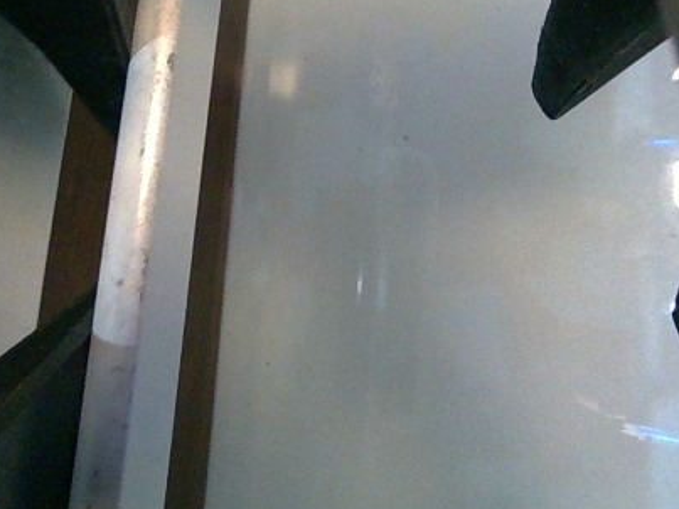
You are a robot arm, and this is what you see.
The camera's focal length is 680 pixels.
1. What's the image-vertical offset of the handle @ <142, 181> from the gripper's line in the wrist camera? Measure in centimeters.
2.5cm up
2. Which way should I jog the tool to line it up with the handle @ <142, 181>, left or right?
Left
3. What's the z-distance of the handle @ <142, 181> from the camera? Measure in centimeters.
8.4cm
